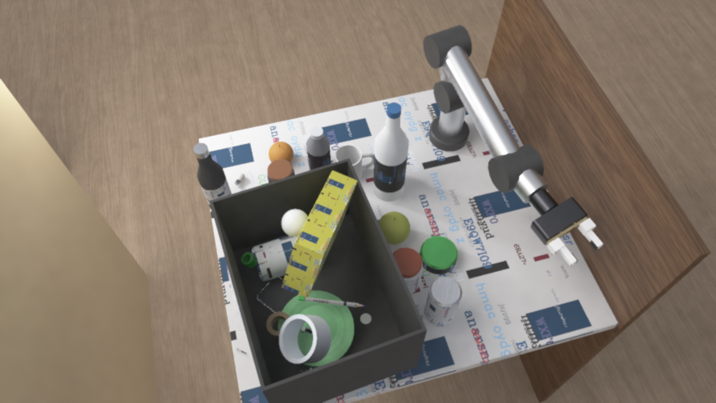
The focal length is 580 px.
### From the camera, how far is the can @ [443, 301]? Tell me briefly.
That's 115 cm.

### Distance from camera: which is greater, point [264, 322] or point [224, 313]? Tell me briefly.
Point [224, 313] is deeper.

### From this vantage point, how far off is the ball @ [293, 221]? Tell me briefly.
Looks like 116 cm.

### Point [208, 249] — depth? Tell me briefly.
Maybe 212 cm.

